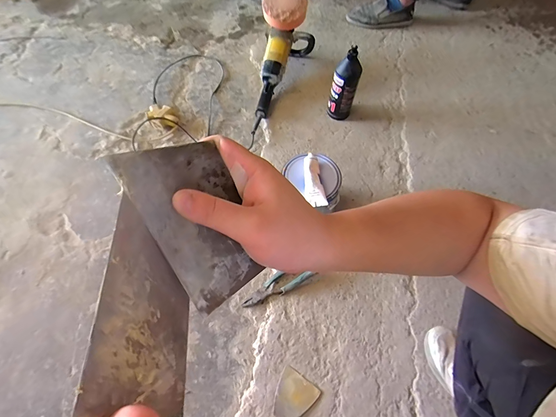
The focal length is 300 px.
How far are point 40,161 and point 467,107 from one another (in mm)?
1461

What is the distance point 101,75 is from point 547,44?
1689 millimetres

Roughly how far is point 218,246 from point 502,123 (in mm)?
1149

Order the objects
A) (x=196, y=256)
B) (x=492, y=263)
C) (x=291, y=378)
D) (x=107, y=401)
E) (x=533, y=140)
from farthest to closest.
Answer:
(x=533, y=140), (x=291, y=378), (x=492, y=263), (x=196, y=256), (x=107, y=401)

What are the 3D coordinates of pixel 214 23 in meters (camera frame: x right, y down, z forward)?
(-0.281, -0.819, 1.340)

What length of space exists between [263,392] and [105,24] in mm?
1574

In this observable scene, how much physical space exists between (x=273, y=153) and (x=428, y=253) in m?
0.740

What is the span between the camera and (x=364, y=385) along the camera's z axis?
701 mm

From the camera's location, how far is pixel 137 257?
0.191m

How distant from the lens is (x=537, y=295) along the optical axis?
0.862 ft

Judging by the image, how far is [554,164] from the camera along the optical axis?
35.89 inches

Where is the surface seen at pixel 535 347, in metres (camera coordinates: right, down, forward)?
(0.264, 0.142, 0.310)

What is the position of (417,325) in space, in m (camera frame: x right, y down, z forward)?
(0.349, 0.293, 0.755)

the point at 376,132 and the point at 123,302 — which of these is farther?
the point at 376,132

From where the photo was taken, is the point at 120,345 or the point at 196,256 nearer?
the point at 120,345

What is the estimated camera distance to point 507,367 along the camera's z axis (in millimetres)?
341

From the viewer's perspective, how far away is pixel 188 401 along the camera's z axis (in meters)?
0.710

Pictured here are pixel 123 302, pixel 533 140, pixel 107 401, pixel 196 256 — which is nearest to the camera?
pixel 107 401

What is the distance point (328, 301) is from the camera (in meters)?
0.785

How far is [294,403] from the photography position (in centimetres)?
68.6

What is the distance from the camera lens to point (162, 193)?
21.4 centimetres

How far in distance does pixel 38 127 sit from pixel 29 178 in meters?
0.203

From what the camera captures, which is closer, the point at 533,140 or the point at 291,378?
the point at 291,378
